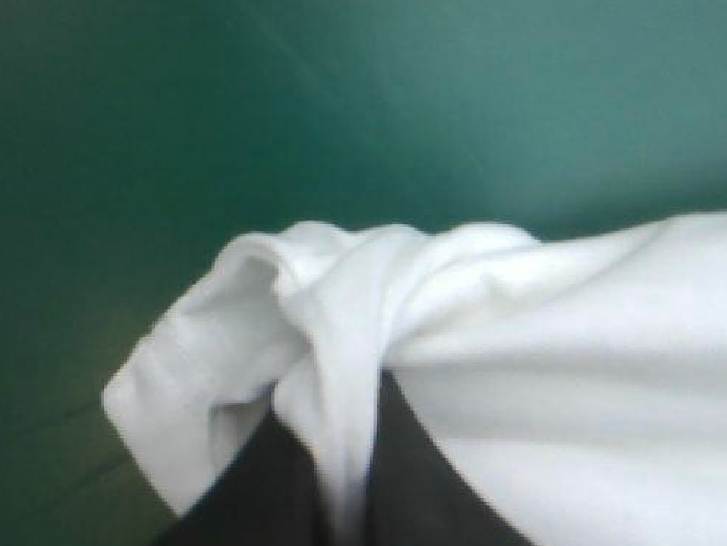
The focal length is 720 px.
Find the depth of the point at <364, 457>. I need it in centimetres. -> approximately 8.9 centimetres
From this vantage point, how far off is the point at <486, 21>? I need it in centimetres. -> approximately 15.1 centimetres
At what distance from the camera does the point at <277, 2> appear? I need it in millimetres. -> approximately 154 millimetres
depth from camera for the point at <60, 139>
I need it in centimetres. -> approximately 16.1 centimetres
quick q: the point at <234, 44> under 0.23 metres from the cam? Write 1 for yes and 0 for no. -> 1
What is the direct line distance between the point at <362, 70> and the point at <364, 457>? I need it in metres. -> approximately 0.093 metres
